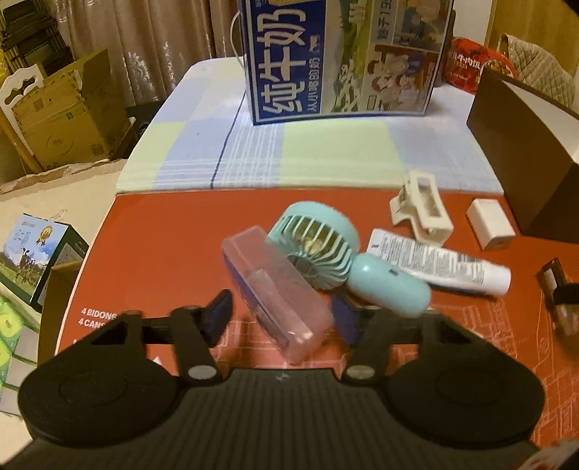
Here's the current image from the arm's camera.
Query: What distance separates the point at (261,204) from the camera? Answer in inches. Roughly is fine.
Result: Maybe 10 in.
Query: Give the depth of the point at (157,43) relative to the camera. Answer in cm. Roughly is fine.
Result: Roughly 109 cm from the viewpoint.
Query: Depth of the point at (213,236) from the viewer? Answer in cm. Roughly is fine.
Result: Roughly 24 cm.
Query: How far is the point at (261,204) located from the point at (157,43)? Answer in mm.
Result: 1447 mm or so.
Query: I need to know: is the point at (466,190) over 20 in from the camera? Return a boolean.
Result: false
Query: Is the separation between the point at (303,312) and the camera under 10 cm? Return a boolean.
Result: false
